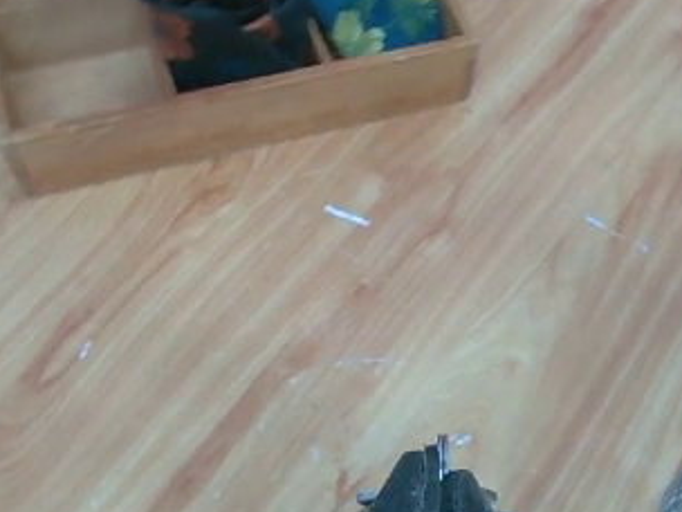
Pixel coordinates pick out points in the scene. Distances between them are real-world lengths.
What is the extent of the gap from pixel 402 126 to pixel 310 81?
0.225ft

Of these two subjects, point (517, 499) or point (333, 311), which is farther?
point (333, 311)

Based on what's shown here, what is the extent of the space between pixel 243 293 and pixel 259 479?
0.103 m

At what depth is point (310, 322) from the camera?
1.531 ft

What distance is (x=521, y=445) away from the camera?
432 mm

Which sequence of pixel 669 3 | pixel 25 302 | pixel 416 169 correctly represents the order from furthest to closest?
pixel 669 3, pixel 416 169, pixel 25 302

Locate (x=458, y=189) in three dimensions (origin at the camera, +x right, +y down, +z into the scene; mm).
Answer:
(69, -38, 513)

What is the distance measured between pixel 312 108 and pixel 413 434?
0.195 m

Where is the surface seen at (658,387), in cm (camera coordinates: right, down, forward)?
(17.0, 6.9, 44.9)

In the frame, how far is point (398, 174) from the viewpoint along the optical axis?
20.39 inches

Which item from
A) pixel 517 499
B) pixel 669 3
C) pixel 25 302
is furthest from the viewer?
pixel 669 3

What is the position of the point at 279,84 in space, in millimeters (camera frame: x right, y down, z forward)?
(-31, -90, 489)

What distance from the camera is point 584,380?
17.75 inches

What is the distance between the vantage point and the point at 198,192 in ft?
1.668

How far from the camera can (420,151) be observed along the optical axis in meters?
0.527

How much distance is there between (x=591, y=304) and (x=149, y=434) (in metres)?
0.243

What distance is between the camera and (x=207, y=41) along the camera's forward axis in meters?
0.472

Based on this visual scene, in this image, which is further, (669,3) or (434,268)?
(669,3)

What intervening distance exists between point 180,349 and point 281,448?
0.245ft

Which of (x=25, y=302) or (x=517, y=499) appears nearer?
(x=517, y=499)

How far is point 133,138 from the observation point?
1.607ft

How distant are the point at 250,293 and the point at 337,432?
91 mm

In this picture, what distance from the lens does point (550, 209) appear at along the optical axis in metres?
0.508
